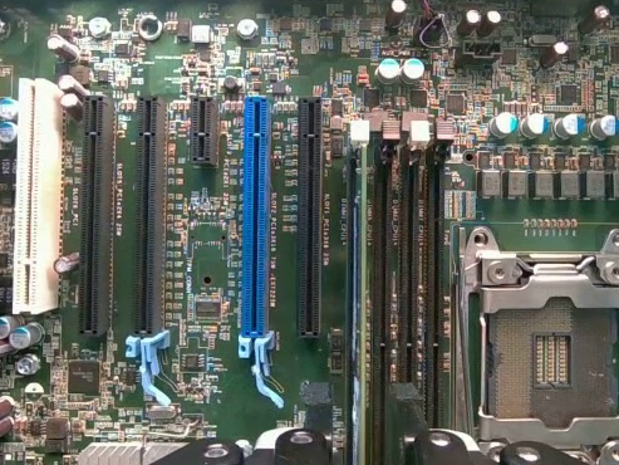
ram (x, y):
[355, 277]
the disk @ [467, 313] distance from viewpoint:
Not in the image
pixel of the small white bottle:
Small white bottle not found
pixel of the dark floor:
Dark floor not visible
